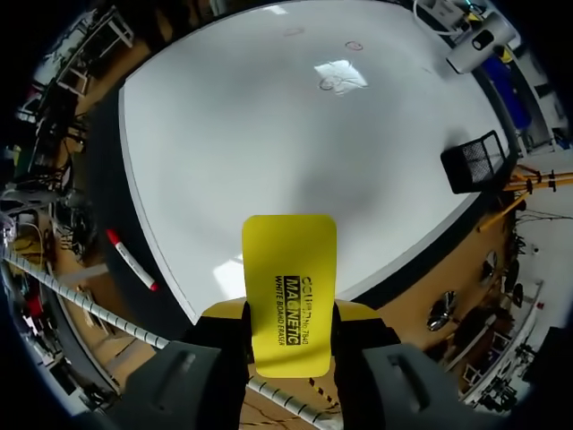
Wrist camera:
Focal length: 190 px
Query: Would the flat yellow rectangular eraser seen at [289, 261] be farther from the viewpoint than pixel [440, 143]? Yes or no?
Result: no
Query: How far away from the viewer does pixel [410, 100] sit? Use inches.
Result: 8.6 inches
Query: which is nearer, pixel [307, 365] or pixel [199, 115]
Result: pixel [307, 365]
Query: I want to know how far pixel [410, 100] is from the flat yellow rectangular eraser seen at [289, 261]. Use inches.
Result: 12.6 inches
Query: In this picture, how far from the camera is pixel [302, 149]? Use inches.
Result: 8.7 inches
Query: From the camera, how far is pixel [241, 94]? Use inches.
Result: 8.5 inches
Query: For this image, determine the depth of pixel [289, 173]. Use inches.
Result: 8.7 inches
Query: how far is it pixel [199, 115] to pixel [289, 173]
Use inches.
Result: 6.3 inches
